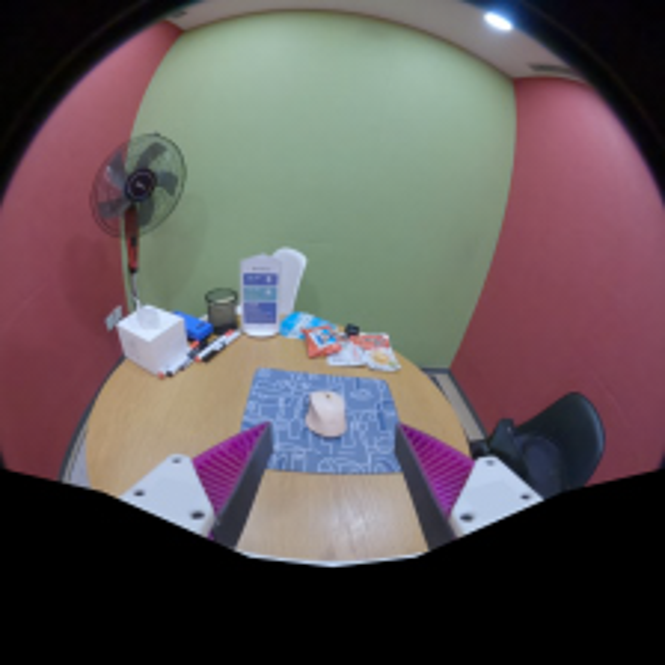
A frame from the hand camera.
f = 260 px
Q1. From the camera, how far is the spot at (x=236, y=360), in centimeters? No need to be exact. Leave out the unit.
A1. 57

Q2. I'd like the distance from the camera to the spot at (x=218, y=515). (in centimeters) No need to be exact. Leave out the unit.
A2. 7

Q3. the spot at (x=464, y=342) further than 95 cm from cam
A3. Yes

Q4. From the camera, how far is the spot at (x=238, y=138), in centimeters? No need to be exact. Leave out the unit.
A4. 97

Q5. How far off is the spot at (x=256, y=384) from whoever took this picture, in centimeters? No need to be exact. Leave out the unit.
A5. 52

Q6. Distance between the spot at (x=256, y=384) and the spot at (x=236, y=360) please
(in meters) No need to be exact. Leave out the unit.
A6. 0.10

